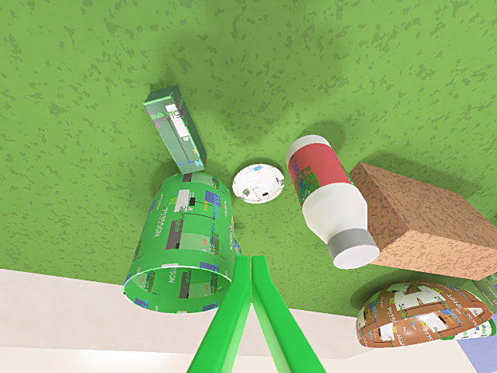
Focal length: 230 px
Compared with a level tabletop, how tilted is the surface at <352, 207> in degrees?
66

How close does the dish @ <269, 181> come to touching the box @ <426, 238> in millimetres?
69

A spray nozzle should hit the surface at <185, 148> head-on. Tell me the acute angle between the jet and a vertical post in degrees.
0

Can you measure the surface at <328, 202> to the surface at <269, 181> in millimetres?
102

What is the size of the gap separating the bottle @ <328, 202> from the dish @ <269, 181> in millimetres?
8

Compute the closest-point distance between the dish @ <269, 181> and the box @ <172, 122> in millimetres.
36

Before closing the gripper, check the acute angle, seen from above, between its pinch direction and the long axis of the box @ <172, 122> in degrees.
78

